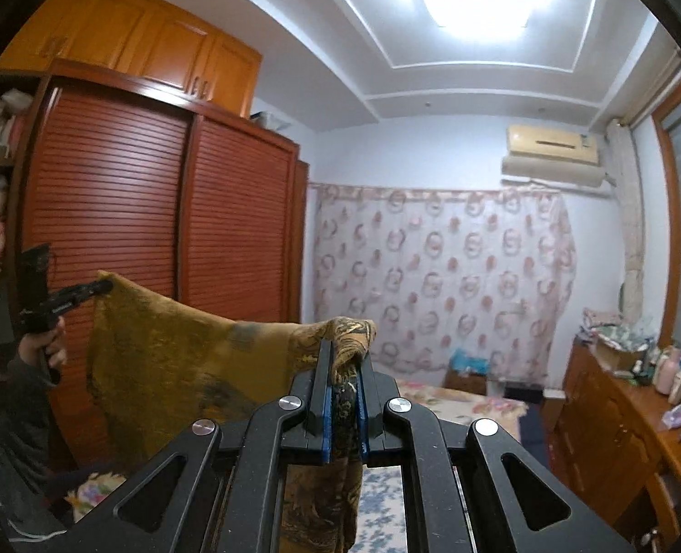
Could you estimate how far the surface at (164, 269) is from the camera (m)?
~0.971 m.

Estimate the distance between the camera and the surface at (288, 440). Give it in m.
~0.065 m.

The surface at (378, 152) and the surface at (127, 111): which is further from the camera?
The surface at (378, 152).

Which is nearer to us in this shot, the surface at (384, 138) or the surface at (291, 445)?
The surface at (291, 445).

Distance of the surface at (351, 205) from the lens (m)?
~2.442 m.

Estimate how far the surface at (291, 445) lies from the surface at (351, 205) in the physical scene. Give it in m.
~2.474 m.

Please give distance of the surface at (288, 440) from the surface at (384, 138). Give it in m.
~2.587 m.

Checking: how far is the surface at (164, 269) from the surface at (127, 111) (m)?
~0.667 m.

